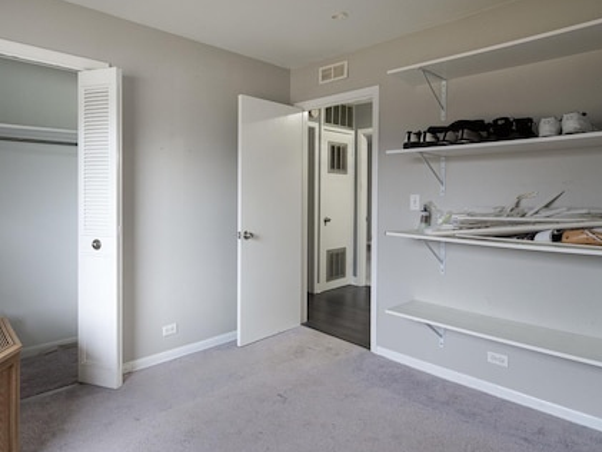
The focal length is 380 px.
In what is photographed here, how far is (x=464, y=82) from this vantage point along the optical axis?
9.14ft

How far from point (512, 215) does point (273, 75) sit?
2333mm

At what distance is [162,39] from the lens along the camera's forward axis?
2.72m

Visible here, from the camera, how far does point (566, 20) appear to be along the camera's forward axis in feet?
7.95

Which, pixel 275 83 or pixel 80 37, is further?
pixel 275 83

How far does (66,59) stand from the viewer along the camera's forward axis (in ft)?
7.25

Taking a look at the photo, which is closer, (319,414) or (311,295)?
(319,414)

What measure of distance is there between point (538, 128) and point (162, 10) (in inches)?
95.5

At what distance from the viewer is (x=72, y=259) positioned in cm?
315

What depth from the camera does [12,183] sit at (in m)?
2.74

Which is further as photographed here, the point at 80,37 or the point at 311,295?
the point at 311,295

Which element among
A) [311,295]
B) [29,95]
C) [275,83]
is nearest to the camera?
[29,95]

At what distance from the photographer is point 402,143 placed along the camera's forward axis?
3079 millimetres

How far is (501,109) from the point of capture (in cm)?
266

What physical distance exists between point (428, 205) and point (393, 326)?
994 mm

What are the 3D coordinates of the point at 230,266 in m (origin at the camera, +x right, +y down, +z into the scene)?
(-0.65, 0.35, 3.38)

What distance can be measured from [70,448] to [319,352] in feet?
6.33

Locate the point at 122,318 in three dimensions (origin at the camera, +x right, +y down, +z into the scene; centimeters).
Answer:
(-128, 65, 260)

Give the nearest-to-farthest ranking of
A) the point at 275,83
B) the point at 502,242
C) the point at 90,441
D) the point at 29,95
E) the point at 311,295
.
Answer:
the point at 90,441
the point at 502,242
the point at 29,95
the point at 275,83
the point at 311,295

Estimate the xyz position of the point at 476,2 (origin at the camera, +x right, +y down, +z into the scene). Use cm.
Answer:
(109, -143, 256)

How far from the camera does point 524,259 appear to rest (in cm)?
265

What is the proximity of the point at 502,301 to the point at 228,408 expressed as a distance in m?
1.87

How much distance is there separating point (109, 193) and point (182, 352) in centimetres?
144
